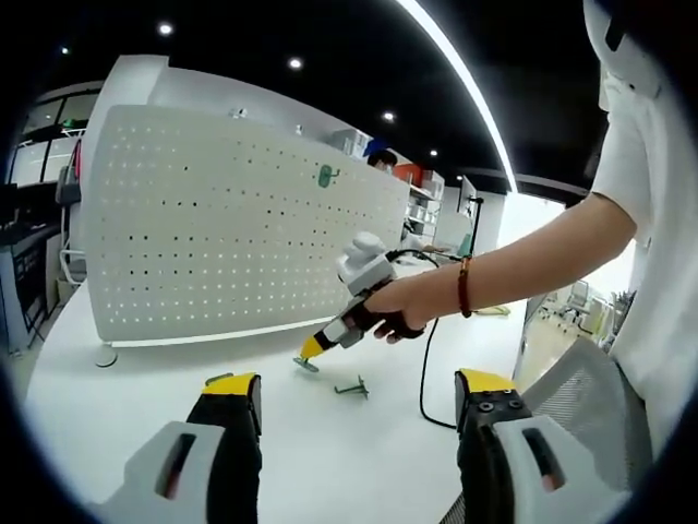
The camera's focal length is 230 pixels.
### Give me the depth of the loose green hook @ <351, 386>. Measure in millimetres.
318 mm

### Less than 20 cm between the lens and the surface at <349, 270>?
No

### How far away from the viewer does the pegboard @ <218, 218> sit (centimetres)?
30.6 cm

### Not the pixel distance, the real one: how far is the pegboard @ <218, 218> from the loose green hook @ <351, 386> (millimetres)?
328 mm

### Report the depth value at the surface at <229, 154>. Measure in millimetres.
284 mm

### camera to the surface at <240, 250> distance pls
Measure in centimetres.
34.6 cm

